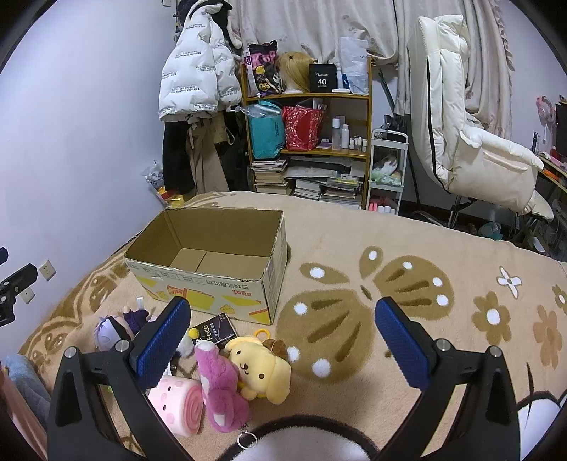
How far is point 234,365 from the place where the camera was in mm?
221

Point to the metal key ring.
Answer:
(247, 440)

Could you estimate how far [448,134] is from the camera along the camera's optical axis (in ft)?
1.720

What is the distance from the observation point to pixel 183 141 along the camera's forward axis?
1.052 meters

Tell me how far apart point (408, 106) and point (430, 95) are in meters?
0.481

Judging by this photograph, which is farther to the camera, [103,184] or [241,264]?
[103,184]

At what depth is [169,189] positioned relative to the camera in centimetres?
116.9

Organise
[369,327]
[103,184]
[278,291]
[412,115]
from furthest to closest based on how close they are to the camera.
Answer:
[103,184]
[412,115]
[278,291]
[369,327]

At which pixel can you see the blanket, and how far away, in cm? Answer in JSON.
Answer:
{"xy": [408, 248], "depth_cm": 42.1}

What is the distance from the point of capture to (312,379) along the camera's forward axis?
236mm

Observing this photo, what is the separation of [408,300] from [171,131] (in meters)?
1.280

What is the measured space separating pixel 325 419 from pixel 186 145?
129.0 centimetres

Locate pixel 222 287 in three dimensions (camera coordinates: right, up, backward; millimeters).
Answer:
(-75, -65, -259)

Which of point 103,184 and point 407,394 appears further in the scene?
point 103,184

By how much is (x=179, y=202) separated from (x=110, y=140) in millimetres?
609

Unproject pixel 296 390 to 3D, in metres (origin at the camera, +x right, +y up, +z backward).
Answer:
(0.017, -0.195, -0.225)

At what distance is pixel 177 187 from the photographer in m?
1.170

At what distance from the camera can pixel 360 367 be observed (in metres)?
0.241

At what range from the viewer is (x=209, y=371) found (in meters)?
0.187
